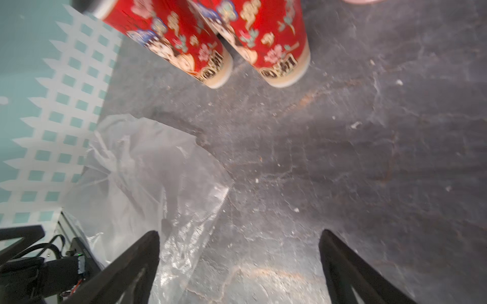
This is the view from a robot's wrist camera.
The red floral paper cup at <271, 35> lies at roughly 0.144 m from the camera.
